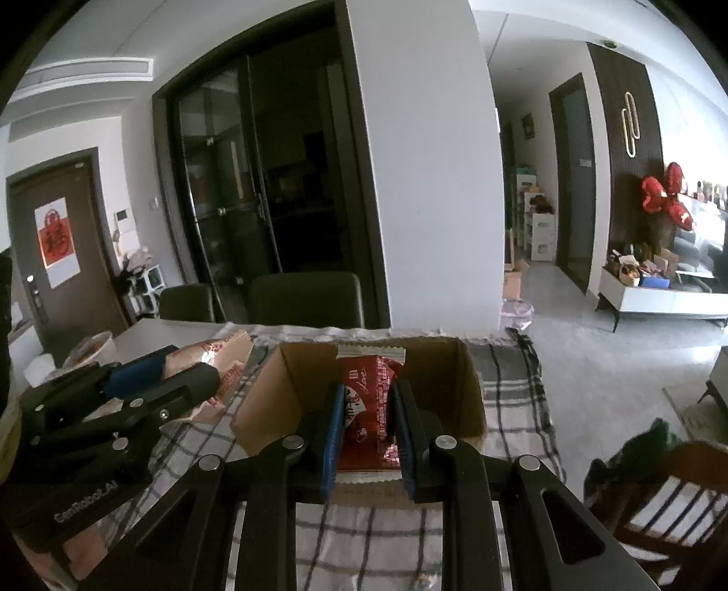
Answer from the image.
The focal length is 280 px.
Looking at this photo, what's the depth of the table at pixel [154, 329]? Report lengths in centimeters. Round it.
84 cm.
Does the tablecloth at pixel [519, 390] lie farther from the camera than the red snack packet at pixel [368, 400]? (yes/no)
Yes.
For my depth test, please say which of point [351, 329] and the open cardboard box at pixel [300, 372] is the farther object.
Point [351, 329].
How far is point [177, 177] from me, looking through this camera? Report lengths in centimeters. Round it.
150 cm.
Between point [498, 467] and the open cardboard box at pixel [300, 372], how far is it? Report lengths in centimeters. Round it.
33 cm.
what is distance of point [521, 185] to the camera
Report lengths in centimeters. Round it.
306 cm.
